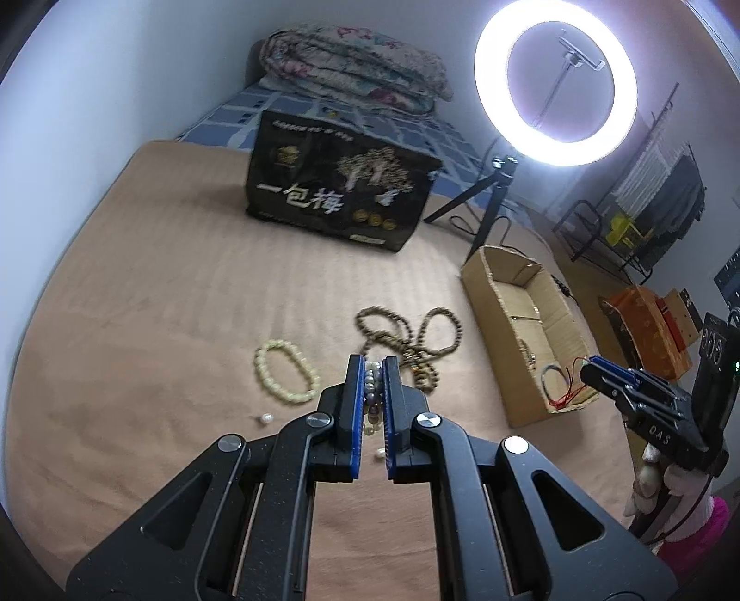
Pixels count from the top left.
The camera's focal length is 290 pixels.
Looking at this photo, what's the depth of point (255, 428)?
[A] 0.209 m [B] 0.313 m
[A] 0.209 m
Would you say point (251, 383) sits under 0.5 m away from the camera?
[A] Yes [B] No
[A] Yes
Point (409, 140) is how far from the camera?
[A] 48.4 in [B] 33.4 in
[B] 33.4 in
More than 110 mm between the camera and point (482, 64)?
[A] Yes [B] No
[A] Yes
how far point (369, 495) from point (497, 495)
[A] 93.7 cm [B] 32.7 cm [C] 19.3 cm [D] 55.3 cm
[C] 19.3 cm
